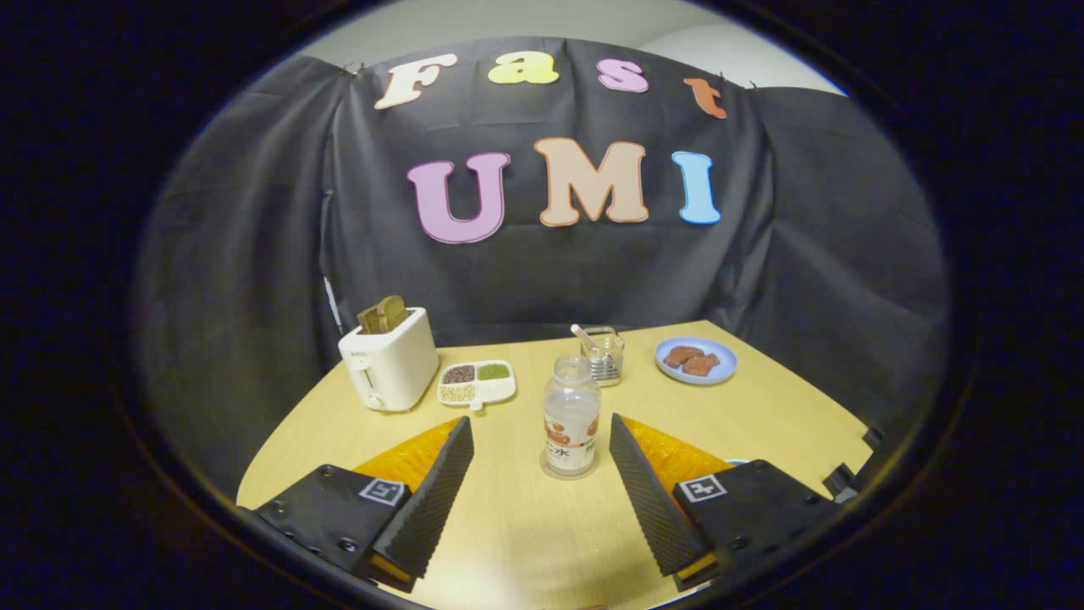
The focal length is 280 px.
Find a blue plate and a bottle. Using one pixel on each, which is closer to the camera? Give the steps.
Blue plate: at (721, 370), depth ≈ 50.3 cm
Bottle: at (571, 416), depth ≈ 25.8 cm
Compare the depths: 25.8 < 50.3
Answer: bottle
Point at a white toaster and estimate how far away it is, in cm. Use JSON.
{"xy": [389, 365], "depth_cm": 40.7}
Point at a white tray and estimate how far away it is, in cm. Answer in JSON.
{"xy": [506, 391], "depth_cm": 50.6}
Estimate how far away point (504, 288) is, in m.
0.818
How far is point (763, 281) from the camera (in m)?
0.852
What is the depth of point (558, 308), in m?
0.852
